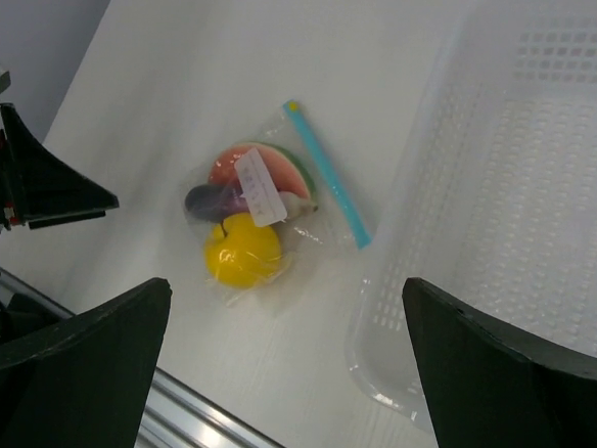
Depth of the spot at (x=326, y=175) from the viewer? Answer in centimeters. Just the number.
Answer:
45.0
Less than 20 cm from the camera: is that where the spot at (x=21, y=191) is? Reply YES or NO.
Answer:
NO
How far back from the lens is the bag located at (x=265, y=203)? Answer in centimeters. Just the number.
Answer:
42.8
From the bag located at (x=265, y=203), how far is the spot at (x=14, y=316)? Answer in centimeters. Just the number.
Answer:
39.8
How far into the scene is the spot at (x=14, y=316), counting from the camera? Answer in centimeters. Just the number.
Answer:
53.7
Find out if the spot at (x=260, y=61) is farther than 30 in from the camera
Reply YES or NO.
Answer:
NO
